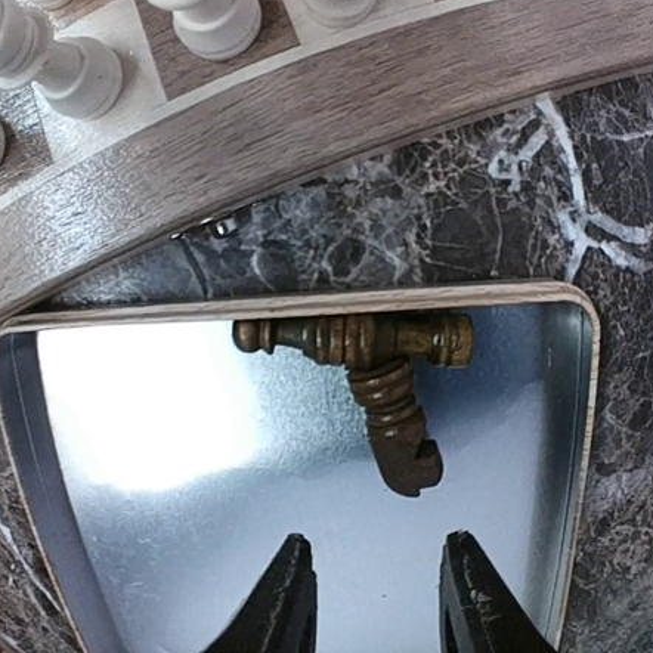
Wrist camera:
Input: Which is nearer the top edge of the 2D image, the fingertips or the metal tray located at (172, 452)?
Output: The metal tray located at (172, 452)
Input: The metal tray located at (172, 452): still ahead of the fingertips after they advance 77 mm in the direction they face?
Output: No
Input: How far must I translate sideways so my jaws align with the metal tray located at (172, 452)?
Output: 6.0 cm left
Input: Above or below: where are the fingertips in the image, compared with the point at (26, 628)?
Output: Above
